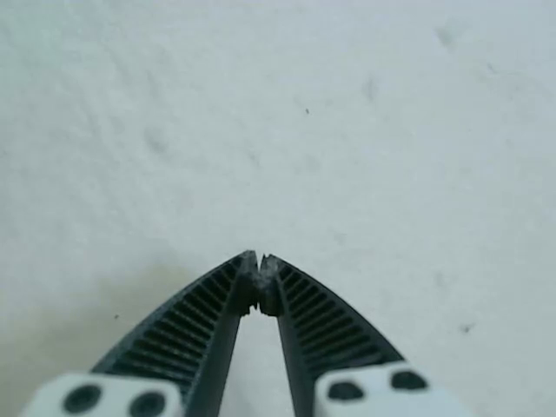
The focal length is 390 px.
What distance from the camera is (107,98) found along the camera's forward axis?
8.59 inches

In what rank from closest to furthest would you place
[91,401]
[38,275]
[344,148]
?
[91,401], [38,275], [344,148]

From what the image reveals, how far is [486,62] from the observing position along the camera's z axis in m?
0.27

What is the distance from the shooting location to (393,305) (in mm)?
222

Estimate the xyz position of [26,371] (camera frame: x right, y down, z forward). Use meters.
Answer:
(-0.113, 0.078, 0.181)

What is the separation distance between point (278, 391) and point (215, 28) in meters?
0.21

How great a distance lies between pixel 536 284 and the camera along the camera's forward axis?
244mm

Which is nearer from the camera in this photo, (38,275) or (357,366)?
(357,366)

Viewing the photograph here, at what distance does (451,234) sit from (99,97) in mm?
218

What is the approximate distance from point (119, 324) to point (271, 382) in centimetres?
8.1

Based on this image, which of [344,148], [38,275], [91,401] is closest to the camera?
[91,401]

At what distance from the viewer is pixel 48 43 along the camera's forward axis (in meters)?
0.22

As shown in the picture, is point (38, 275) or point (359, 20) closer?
point (38, 275)

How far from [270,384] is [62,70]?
0.20m

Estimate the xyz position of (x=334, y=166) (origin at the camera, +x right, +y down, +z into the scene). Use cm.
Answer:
(3.7, -2.1, 23.4)

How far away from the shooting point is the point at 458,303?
0.23 m

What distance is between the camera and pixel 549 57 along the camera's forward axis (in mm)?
286

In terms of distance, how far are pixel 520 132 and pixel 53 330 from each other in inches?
11.85

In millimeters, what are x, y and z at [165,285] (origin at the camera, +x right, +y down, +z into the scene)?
(-55, 42, 201)

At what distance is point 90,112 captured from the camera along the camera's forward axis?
21.5 centimetres

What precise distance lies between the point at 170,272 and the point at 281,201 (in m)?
0.07

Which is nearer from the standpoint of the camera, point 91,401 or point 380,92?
point 91,401

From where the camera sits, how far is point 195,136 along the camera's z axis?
0.729 ft
